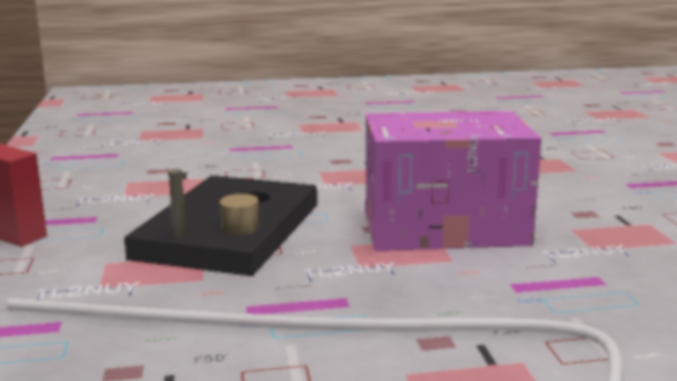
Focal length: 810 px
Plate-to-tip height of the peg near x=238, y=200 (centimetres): 1.9 cm
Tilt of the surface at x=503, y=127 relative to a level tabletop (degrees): 0°
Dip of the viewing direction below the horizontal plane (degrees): 20°
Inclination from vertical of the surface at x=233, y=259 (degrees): 0°
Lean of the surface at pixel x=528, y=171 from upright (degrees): 0°
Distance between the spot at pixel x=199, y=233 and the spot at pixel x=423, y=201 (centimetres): 14.4 cm
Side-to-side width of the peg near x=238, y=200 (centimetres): 2.3 cm
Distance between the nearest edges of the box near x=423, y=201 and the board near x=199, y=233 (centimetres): 3.8 cm
